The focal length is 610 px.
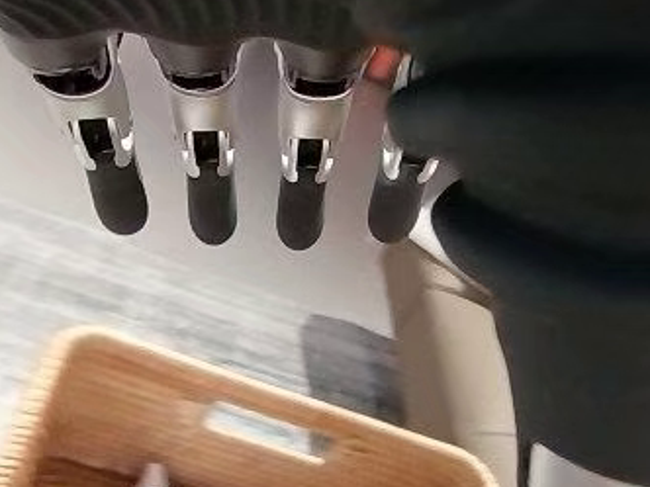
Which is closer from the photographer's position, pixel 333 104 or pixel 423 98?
pixel 423 98

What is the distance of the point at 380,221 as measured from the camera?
17.6 centimetres

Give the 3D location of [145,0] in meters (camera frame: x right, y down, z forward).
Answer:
(-0.025, -0.033, 0.090)

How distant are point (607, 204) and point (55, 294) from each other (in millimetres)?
764

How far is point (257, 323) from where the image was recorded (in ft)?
2.993

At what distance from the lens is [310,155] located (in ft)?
0.558

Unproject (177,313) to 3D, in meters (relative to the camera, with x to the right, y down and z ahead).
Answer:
(-0.205, 0.096, 0.833)

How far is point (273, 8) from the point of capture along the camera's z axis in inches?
3.56

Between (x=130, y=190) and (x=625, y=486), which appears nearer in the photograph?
(x=625, y=486)

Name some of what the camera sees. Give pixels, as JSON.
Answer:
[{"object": "basket", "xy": [253, 423]}]

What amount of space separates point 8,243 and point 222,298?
0.309 meters

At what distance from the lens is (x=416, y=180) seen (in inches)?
6.40

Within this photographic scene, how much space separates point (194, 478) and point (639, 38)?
0.461m

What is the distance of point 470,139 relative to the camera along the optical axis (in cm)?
6.6

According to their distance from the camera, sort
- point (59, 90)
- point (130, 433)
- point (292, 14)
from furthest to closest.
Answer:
point (130, 433), point (59, 90), point (292, 14)

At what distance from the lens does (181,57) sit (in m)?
0.137

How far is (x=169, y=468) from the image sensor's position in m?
0.445

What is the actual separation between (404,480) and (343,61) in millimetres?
396
